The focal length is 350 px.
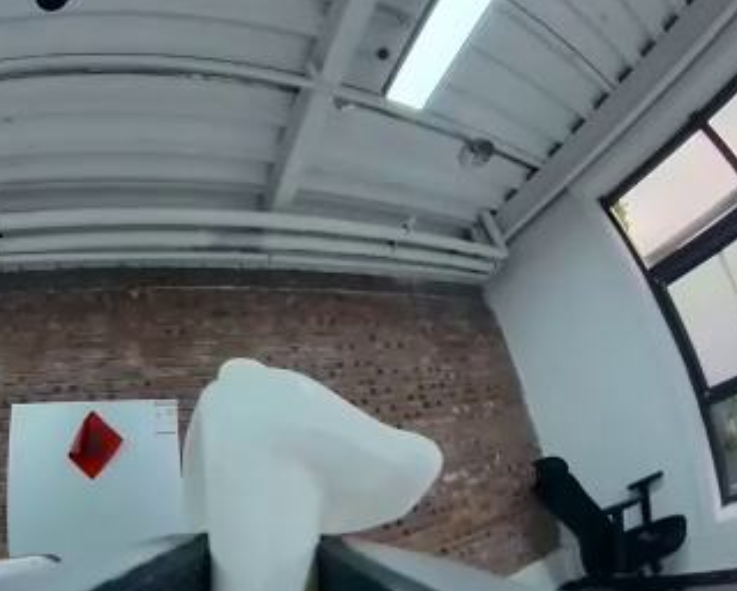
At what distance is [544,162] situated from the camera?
2.55 metres

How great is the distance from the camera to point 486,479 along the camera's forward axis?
2.07 m

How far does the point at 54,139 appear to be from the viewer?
4.150 ft

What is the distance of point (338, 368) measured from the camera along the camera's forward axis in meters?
1.98

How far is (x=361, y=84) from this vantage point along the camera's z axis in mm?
1705

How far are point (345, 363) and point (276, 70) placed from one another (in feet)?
5.12

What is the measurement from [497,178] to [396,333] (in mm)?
1363

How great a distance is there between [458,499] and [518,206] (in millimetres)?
2132

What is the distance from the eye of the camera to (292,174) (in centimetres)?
180.1

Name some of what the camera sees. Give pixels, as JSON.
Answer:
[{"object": "white soap dish", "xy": [276, 472]}]

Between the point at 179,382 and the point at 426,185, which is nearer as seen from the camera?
the point at 179,382

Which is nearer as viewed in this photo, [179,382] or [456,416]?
[179,382]

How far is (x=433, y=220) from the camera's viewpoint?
110.43 inches

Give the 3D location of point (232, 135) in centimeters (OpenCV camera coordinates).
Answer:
(-66.1, -86.4, 170.3)

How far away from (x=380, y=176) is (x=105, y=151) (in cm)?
160.2

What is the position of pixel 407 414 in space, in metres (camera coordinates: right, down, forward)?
(0.253, 0.696, 2.037)

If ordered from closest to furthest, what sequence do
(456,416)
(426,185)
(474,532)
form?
(474,532) → (456,416) → (426,185)

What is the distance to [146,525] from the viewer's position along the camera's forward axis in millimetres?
670
